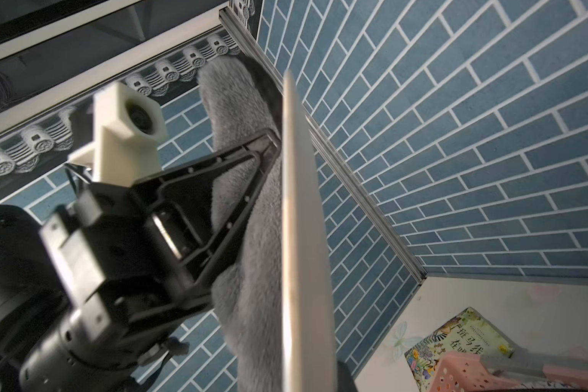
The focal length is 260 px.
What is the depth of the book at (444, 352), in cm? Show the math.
Actual span ≈ 19.3 cm
Endpoints: (410, 368), (495, 329)
Apparent span = √((495 - 410)² + (368 - 329)²) = 94 px
Depth = focal length · actual span / apparent span = 260 · 19.3 / 94 = 53.4 cm
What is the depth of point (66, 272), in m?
0.107
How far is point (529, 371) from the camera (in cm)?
35.1
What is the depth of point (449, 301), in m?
0.667
